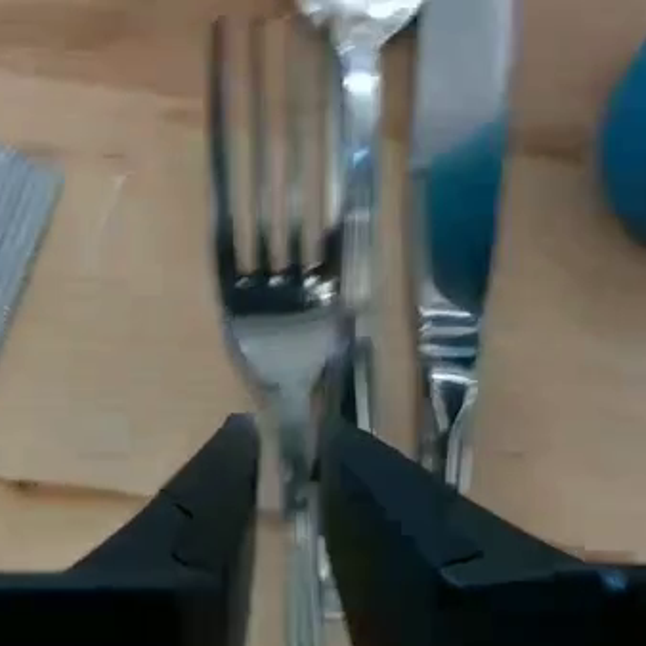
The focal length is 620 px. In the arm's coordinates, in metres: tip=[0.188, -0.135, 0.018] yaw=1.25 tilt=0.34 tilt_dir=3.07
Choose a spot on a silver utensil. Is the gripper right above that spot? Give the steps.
Silver utensil: at (471, 174)
Going straight down, the gripper lands at: (304, 428)
Offset right in the image ≈ 0.034 m
Offset up in the image ≈ 0.053 m
Image right, in the arm's axes = (cos(yaw), sin(yaw)) = (cos(1.25), sin(1.25)) = (0.315, 0.949)
Image up, in the arm's axes = (-sin(yaw), cos(yaw)) = (-0.949, 0.315)
Move = offset right × image right + offset up × image up = 0.034 × (0.315, 0.949) + 0.053 × (-0.949, 0.315) = (-0.040, 0.049) m
New position = tip + move = (0.188, -0.135) + (-0.040, 0.049) = (0.148, -0.086) m
Length of the move = √((-0.040)² + 0.049²) = 0.063 m
Lined up (within 0.02 m)? 0.063 ≥ 0.02, so no
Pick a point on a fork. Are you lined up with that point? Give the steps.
Fork: at (289, 318)
Going straight down, the gripper lands at: (304, 428)
Offset right in the image ≈ -0.003 m
Offset up in the image ≈ 0.023 m
Image right, in the arm's axes = (cos(yaw), sin(yaw)) = (cos(1.25), sin(1.25)) = (0.315, 0.949)
Image up, in the arm's axes = (-sin(yaw), cos(yaw)) = (-0.949, 0.315)
Move = offset right × image right + offset up × image up = -0.003 × (0.315, 0.949) + 0.023 × (-0.949, 0.315) = (-0.023, 0.004) m
New position = tip + move = (0.188, -0.135) + (-0.023, 0.004) = (0.165, -0.131) m
Length of the move = √((-0.023)² + 0.004²) = 0.023 m
Lined up (within 0.02 m)? 0.023 ≥ 0.02, so no
